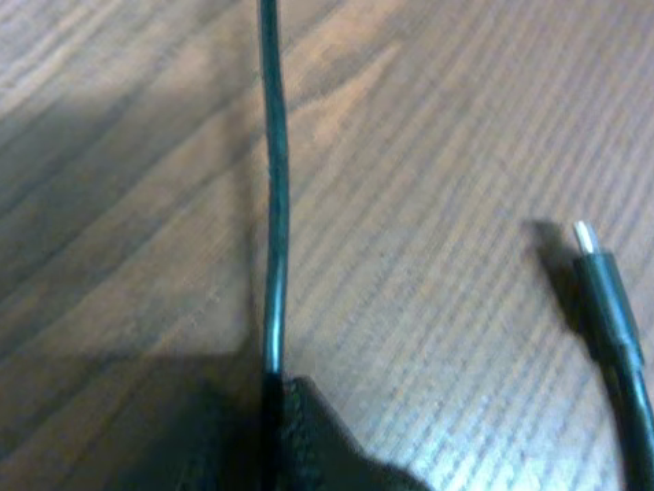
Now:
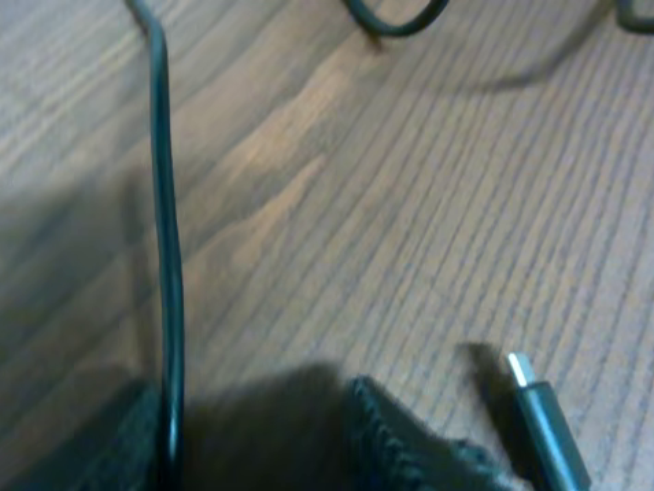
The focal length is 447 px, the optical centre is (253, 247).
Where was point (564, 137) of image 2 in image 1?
[641, 34]
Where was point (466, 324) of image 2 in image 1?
[533, 202]
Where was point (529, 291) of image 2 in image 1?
[593, 177]
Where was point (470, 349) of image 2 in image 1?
[535, 226]
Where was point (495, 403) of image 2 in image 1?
[555, 271]
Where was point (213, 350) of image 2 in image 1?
[297, 213]
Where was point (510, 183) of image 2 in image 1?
[583, 76]
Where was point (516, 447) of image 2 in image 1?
[570, 307]
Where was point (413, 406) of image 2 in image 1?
[481, 269]
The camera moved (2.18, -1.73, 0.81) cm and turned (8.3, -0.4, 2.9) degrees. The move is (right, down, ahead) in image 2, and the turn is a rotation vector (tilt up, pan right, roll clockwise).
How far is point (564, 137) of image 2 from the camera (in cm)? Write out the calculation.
In image 1: (641, 34)
Lens distortion: small
With the camera's turn undone = (641, 34) rotated by (-8.3, 0.4, -2.9) degrees = (615, 90)
Shift in x = 615 − 564 = 51 px
Pixels from centre = 615 − 253 = 362 px
Depth = (focal length × move right − pixels from centre × move ahead) / shift = (447 × 2.18 − 362 × 0.81) / 51 = (974.46 − 293.22) / 51 = 681.24 / 51 = 13.4 cm
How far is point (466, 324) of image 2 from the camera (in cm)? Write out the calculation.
In image 1: (533, 202)
Lens distortion: small
With the camera's turn undone = (533, 202) rotated by (-8.3, 0.4, -2.9) degrees = (535, 253)
Shift in y = 253 − 324 = -71 px
Pixels from centre = 253 − 247 = 6 px
Depth = (focal length × move down − pixels from centre × move ahead) / shift = (447 × (-1.73) − 6 × 0.81) / (-71) = (-773.31 − 4.86) / (-71) = -778.17 / (-71) = 11.0 cm
